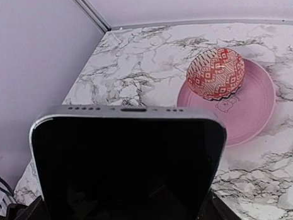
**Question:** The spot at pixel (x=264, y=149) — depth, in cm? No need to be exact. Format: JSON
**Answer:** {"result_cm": 34}

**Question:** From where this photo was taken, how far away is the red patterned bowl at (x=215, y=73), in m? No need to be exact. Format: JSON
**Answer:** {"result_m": 0.44}

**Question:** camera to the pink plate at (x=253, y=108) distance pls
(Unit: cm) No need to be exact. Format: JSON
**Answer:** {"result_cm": 38}

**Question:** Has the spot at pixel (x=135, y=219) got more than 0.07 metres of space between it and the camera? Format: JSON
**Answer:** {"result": true}

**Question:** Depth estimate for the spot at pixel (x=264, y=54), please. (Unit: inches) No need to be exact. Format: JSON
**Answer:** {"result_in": 16}

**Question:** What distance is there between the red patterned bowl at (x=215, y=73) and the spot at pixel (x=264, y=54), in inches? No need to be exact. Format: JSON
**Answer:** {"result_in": 5}

